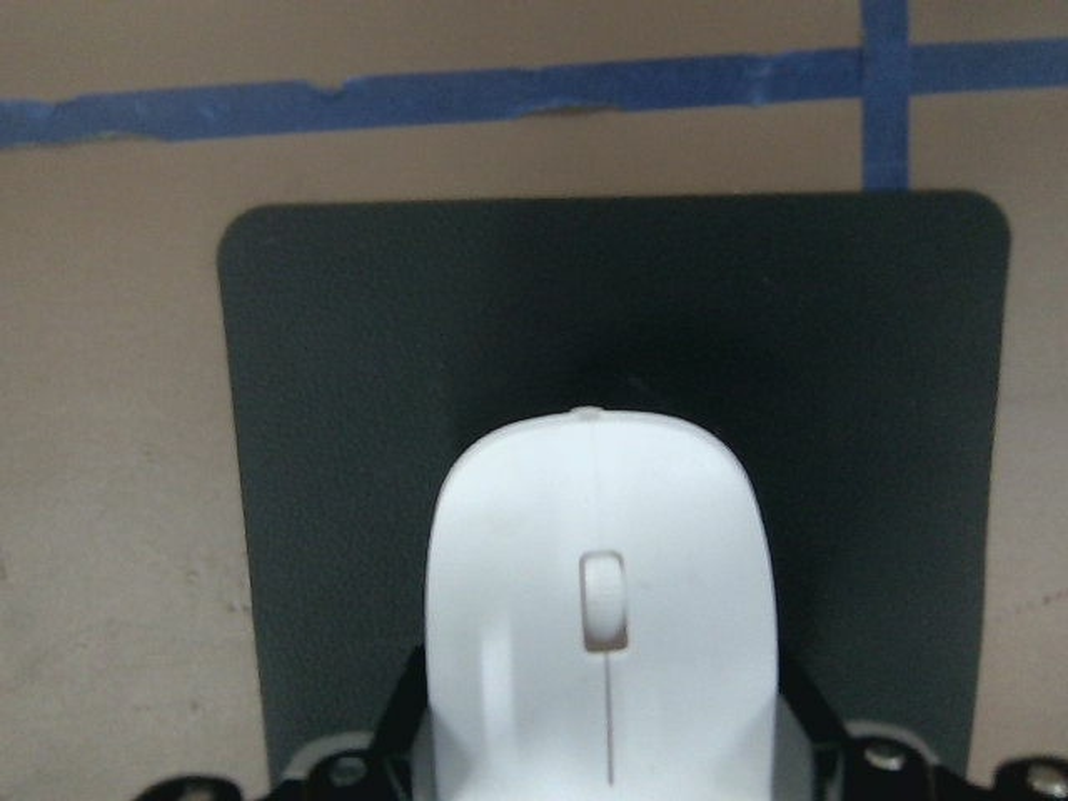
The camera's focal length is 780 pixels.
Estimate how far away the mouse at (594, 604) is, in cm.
13.7
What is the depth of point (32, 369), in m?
0.158
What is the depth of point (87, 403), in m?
0.159
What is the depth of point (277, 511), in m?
0.165
